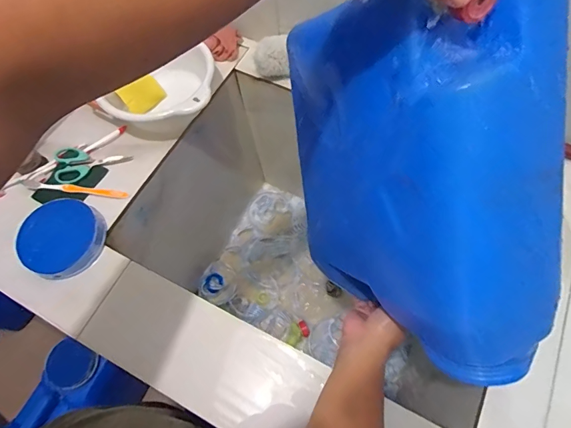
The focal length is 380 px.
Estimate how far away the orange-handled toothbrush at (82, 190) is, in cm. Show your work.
Opposite edges: (22, 183), (129, 195)
True size parallel to the image plane ≈ 17.8 cm
Apparent size = √((129 − 22)² + (195 − 183)²) = 108 px
Depth = focal length × true size / apparent size = 380 × 17.8 / 108 = 62.6 cm
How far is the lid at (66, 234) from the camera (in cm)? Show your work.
Opposite edges: (15, 238), (105, 238)
True size parallel to the image plane ≈ 13.6 cm
Apparent size = 105 − 15 = 90 px
Depth = focal length × true size / apparent size = 380 × 13.6 / 90 = 57.4 cm
